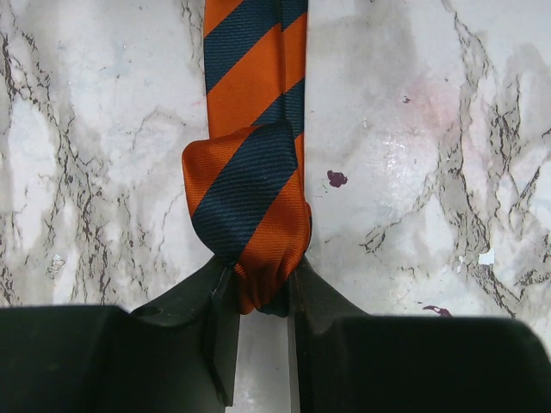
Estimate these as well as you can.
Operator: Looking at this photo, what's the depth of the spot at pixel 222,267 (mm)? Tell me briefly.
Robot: About 111 millimetres from the camera.
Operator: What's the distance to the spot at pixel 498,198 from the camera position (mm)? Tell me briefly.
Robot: 152 millimetres.
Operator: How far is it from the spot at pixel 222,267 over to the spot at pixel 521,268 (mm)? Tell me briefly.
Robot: ~134 millimetres
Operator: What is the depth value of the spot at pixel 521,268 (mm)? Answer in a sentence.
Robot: It's roughly 150 millimetres from the lens.
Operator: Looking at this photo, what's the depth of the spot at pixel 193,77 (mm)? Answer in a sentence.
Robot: It's roughly 165 millimetres from the lens.
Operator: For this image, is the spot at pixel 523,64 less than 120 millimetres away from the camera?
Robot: no
